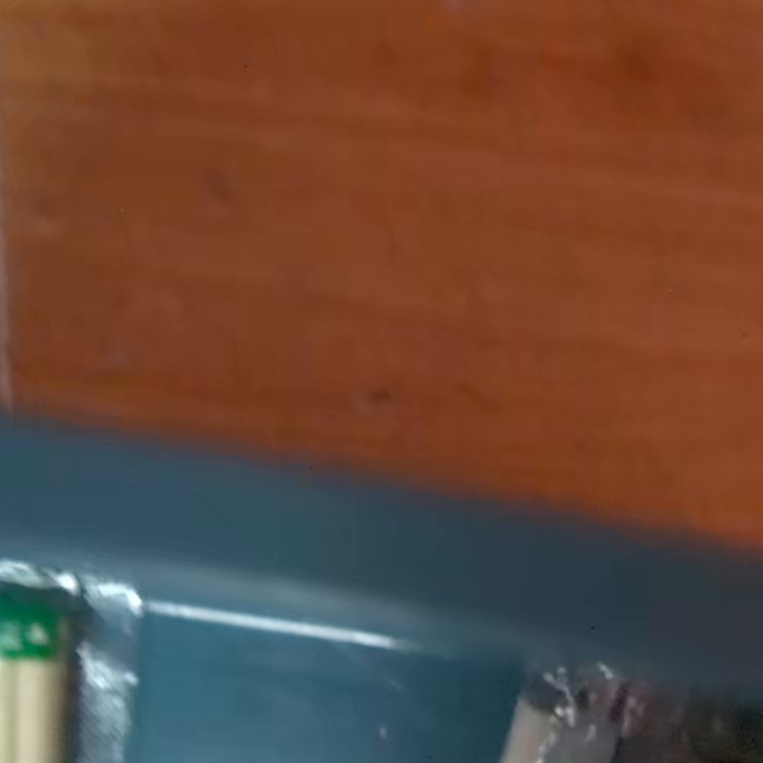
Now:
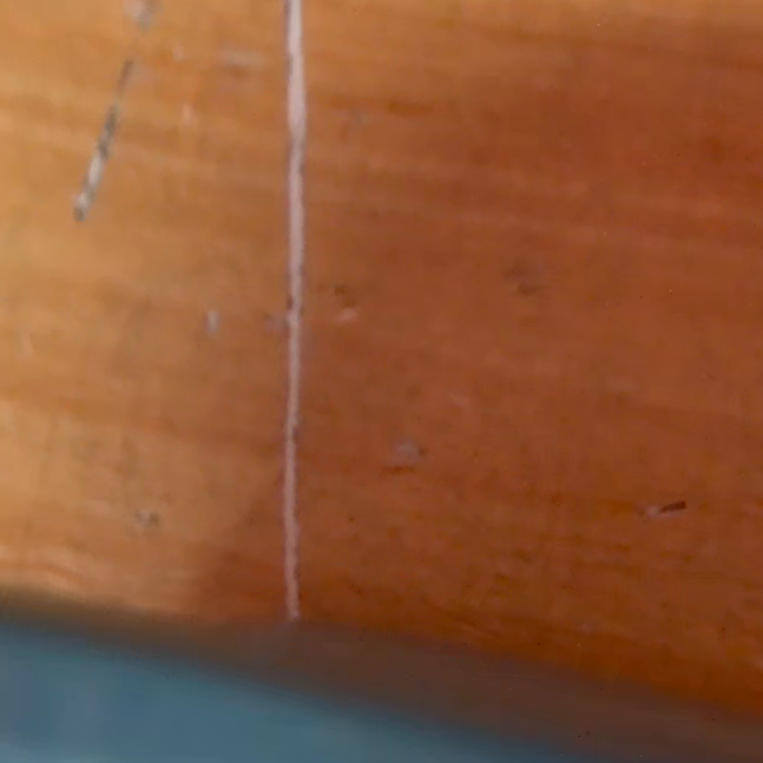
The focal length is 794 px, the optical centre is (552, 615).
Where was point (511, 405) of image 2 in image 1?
[215, 307]
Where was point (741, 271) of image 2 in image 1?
[420, 168]
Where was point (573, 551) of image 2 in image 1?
[288, 446]
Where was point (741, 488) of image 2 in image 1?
[439, 376]
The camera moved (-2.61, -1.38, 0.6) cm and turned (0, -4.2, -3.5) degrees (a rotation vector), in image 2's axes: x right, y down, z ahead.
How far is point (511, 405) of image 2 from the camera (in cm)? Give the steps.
In image 1: (215, 307)
Lens distortion: small, but non-square pixels can throw off triangulation
Depth ≈ 9.1 cm
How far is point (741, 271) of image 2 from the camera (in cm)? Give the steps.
In image 1: (420, 168)
Lens distortion: small, but non-square pixels can throw off triangulation
Depth ≈ 8.7 cm
